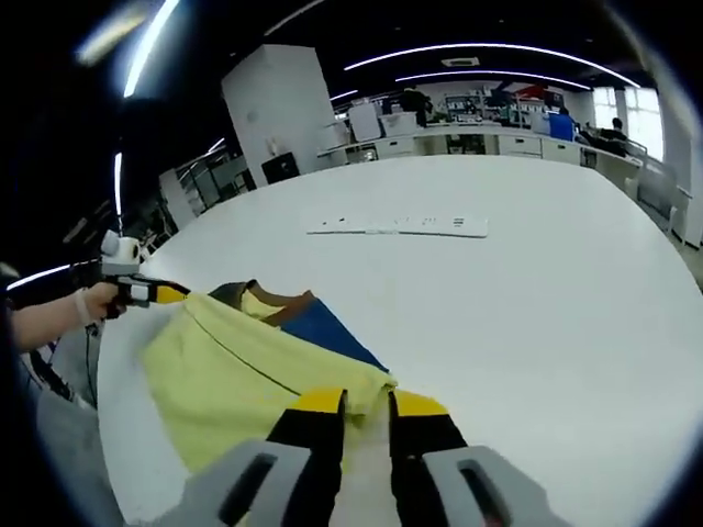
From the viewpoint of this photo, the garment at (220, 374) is 18.1 cm away.
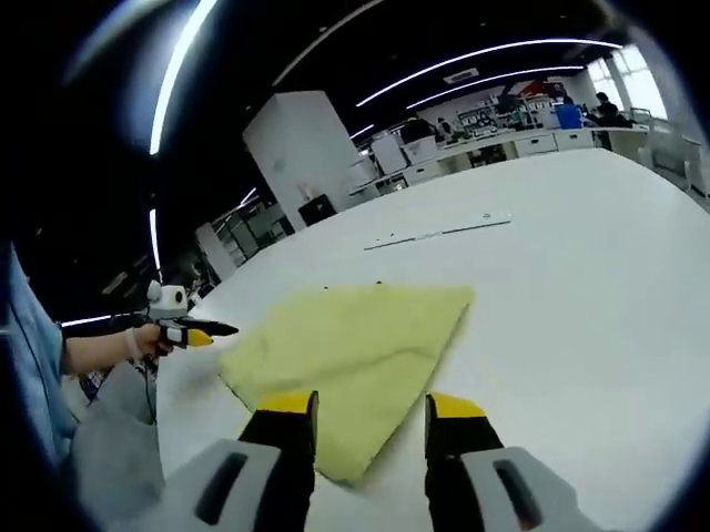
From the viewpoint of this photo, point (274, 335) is 33.9 cm away.
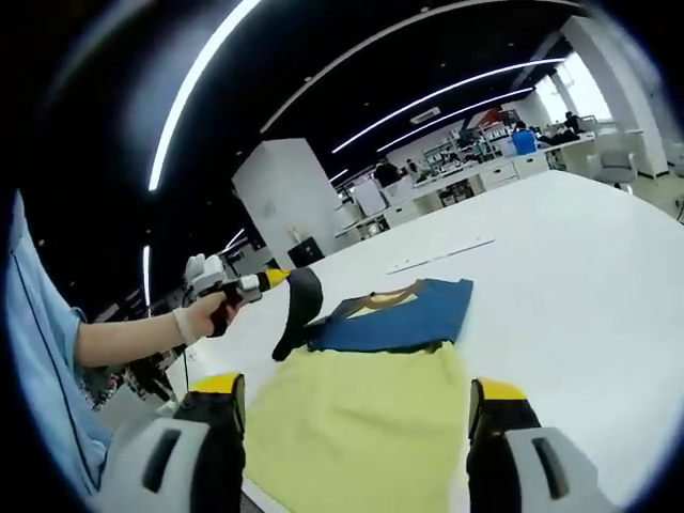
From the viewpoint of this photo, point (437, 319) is 30.2 cm away.
